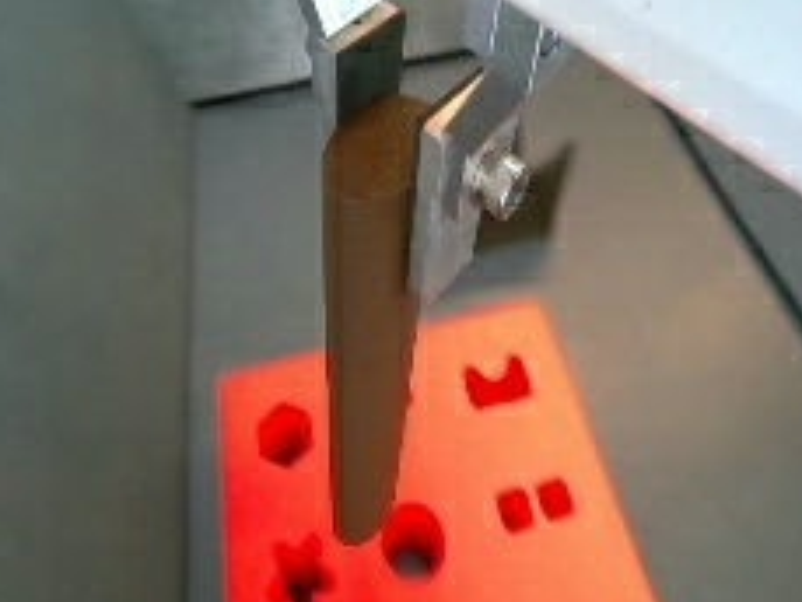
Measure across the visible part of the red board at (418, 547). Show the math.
Real size ≈ 22.8 cm
Opposite edges: (226, 554), (629, 541)
Size in pixels = sqrt((629 - 226)^2 + (554 - 541)^2) = 403 px
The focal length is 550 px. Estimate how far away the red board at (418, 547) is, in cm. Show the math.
Distance = focal length * real size / size in pixels = 550 * 22.8 / 403 = 31.1 cm
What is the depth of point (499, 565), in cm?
30.5
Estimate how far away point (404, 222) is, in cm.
12.9
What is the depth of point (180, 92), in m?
0.59
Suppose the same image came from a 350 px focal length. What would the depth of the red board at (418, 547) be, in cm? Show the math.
Distance = focal length * real size / size in pixels = 350 * 22.8 / 403 = 19.8 cm
